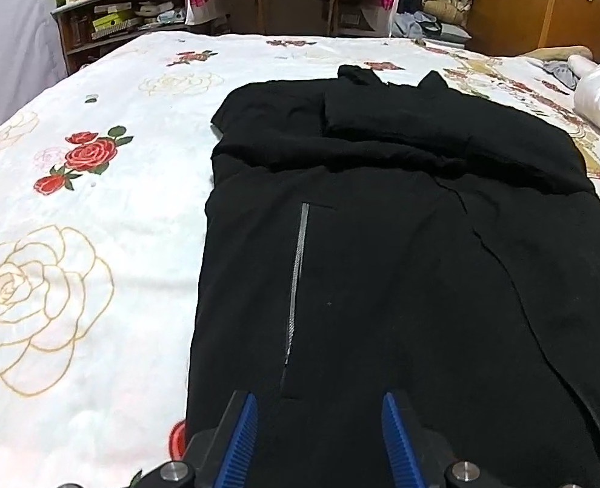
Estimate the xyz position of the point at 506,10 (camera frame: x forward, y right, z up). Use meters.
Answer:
(1.347, 0.961, 1.187)

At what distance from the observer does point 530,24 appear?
1193 mm

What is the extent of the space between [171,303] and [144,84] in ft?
2.06

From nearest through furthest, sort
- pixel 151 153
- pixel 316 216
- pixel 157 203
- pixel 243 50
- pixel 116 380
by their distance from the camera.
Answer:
pixel 116 380 < pixel 316 216 < pixel 157 203 < pixel 151 153 < pixel 243 50

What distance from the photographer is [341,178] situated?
37.4 cm

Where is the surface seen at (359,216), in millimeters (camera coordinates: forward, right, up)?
(321, 51, 24)

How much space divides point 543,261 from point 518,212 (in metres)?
0.08

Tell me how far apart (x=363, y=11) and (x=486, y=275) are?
1746 mm

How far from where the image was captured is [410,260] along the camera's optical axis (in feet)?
0.93

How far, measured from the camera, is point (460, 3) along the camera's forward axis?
1614mm

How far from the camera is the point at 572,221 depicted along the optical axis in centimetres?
33.0

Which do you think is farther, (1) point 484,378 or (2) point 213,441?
(1) point 484,378

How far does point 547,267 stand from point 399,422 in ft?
0.80

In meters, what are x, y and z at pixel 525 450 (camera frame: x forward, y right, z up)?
(0.141, 0.115, -0.100)

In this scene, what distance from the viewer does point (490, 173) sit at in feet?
1.32

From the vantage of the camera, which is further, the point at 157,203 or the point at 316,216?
the point at 157,203

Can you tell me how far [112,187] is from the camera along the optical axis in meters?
0.41

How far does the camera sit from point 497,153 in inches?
15.39

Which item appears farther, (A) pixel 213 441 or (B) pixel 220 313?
(B) pixel 220 313

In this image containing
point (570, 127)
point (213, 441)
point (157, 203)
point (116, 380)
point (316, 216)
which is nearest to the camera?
point (213, 441)

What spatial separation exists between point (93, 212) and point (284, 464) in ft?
1.10

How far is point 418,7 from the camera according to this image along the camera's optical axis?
1524 mm

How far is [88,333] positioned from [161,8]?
1.84 meters
